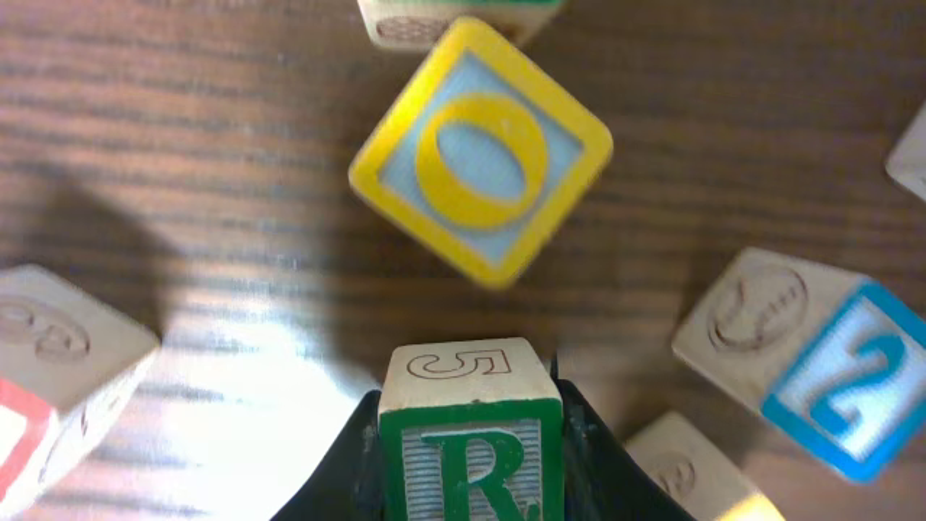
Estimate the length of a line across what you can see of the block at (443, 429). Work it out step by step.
Actual span ~ 2.9 cm
Edges: (379, 429), (562, 429)
Span in pixels = 562 - 379 = 183 px
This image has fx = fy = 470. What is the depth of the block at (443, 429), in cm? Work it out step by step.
Distance = focal length * actual span / span in pixels = 470 * 2.9 / 183 = 7.4 cm
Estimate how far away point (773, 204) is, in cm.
10.8
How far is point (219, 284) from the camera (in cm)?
9.9
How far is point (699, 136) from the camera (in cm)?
10.3
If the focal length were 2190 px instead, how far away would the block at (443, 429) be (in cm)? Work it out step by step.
Distance = focal length * actual span / span in pixels = 2190 * 2.9 / 183 = 34.7 cm
